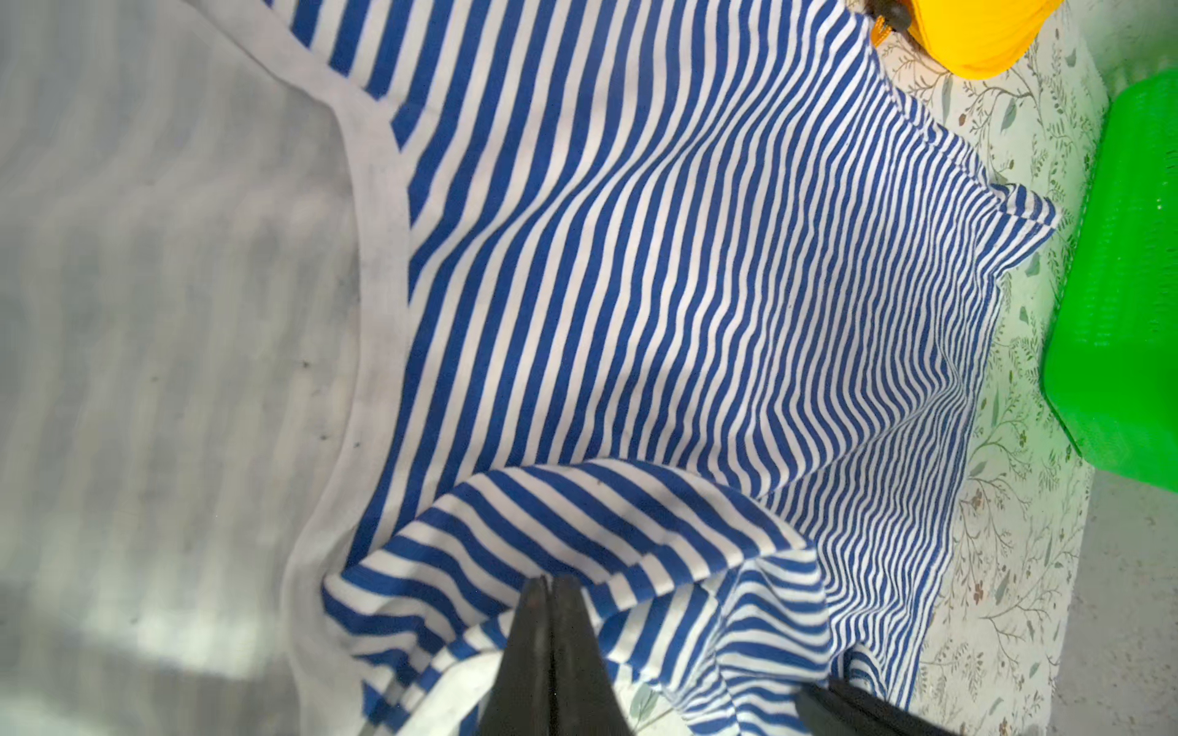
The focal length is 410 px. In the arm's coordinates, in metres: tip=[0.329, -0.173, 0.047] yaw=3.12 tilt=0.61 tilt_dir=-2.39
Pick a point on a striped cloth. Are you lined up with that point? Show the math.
Striped cloth: at (713, 249)
Where the gripper would land if lowered straight down: (534, 559)
Offset right in the picture ≈ 0.086 m
Offset up in the picture ≈ 0.090 m
Picture right, in the arm's axes = (cos(yaw), sin(yaw)) = (cos(3.12), sin(3.12)) = (-1.000, 0.022)
Picture up, in the arm's axes = (-sin(yaw), cos(yaw)) = (-0.022, -1.000)
Move = offset right × picture right + offset up × picture up = 0.086 × (-1.000, 0.022) + 0.090 × (-0.022, -1.000) = (-0.088, -0.088) m
Goal = tip + move = (0.329, -0.173) + (-0.088, -0.088) = (0.241, -0.261) m
Length of the move = √((-0.088)² + (-0.088)²) = 0.124 m
Lined up (within 0.02 m)? 0.124 ≥ 0.02, so no
